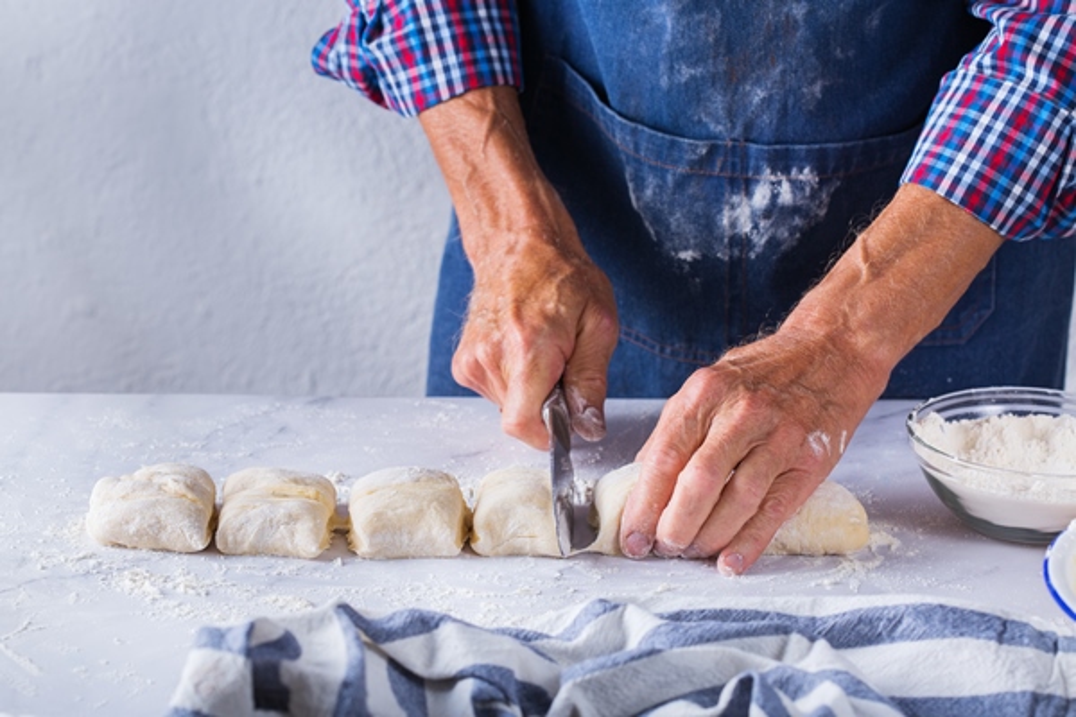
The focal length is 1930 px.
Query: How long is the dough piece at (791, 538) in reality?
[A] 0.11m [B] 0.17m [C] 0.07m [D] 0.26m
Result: B
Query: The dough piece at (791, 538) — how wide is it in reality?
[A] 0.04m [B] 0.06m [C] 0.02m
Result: B
